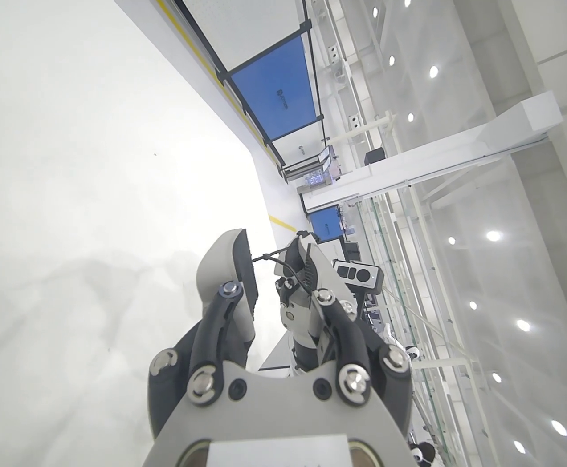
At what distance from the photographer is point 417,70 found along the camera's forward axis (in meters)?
3.777

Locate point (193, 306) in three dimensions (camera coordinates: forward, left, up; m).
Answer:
(0.258, 0.120, -0.098)

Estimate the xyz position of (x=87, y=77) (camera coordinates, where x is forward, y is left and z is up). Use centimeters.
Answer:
(21.1, 20.5, 16.4)

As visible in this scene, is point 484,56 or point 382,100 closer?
point 484,56

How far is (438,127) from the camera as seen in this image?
362.4 centimetres

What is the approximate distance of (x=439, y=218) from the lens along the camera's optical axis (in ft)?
13.886

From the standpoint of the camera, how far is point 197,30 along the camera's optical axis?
1.585 m

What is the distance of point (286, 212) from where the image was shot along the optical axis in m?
3.053

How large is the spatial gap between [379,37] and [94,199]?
6.436 metres

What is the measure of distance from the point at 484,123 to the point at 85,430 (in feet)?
14.297

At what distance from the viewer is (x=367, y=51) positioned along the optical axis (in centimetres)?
485.4

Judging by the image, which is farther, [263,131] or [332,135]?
[332,135]

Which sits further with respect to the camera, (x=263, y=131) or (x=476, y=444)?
(x=476, y=444)

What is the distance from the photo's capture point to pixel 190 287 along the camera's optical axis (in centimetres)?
26.6

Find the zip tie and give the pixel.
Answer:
(266,255)

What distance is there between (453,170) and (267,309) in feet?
12.994

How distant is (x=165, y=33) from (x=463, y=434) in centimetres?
779.3

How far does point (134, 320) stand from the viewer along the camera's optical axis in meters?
0.186
